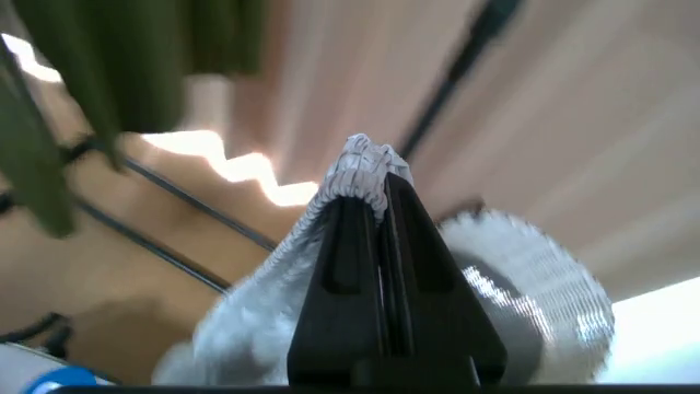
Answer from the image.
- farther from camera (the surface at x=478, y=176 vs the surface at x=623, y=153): the surface at x=478, y=176
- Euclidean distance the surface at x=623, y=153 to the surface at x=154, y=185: 40 in
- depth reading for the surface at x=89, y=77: 19 in
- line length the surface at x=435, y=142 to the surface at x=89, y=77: 23 in
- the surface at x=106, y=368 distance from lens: 28 in
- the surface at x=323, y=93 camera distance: 29 in
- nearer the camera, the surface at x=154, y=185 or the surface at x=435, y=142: the surface at x=435, y=142
